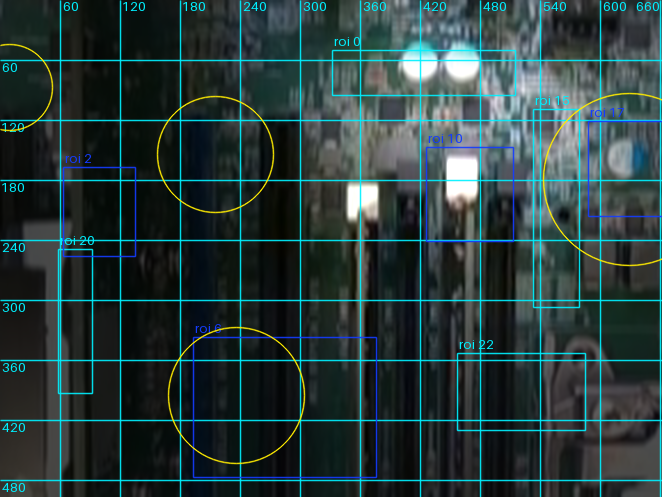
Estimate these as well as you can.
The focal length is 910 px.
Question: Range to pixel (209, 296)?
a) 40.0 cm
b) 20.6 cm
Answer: b

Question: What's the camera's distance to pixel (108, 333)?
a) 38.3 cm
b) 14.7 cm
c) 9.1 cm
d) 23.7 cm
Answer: b

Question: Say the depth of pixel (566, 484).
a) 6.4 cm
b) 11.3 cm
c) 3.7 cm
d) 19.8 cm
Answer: d

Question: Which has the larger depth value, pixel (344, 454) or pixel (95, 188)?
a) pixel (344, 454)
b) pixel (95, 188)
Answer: a

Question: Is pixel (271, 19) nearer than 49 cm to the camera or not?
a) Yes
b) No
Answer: a

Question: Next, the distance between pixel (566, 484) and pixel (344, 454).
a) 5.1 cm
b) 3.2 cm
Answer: a

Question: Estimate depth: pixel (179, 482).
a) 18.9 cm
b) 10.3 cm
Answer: a

